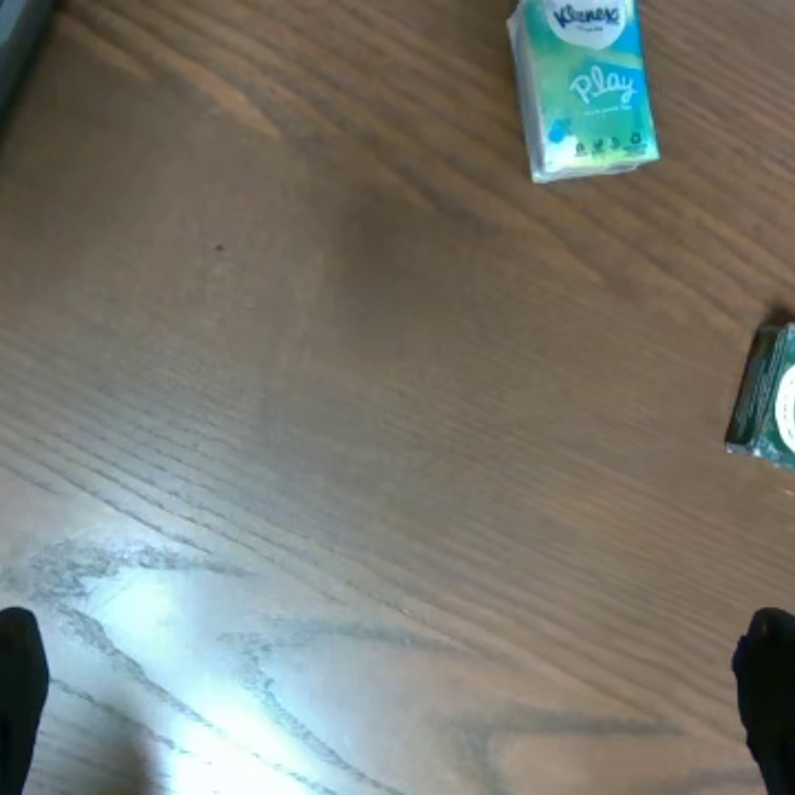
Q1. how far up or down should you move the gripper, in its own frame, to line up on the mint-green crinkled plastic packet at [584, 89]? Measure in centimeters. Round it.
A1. The up/down offset of the mint-green crinkled plastic packet at [584, 89] from the tool axis, in the gripper's frame, is 6 centimeters up.

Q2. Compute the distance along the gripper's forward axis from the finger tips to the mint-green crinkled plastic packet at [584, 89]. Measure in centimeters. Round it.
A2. Measured along the approach axis, the fingertips are short of the mint-green crinkled plastic packet at [584, 89] by 26 centimeters.

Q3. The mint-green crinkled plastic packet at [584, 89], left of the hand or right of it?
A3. To center on the mint-green crinkled plastic packet at [584, 89], the arm must translate right.

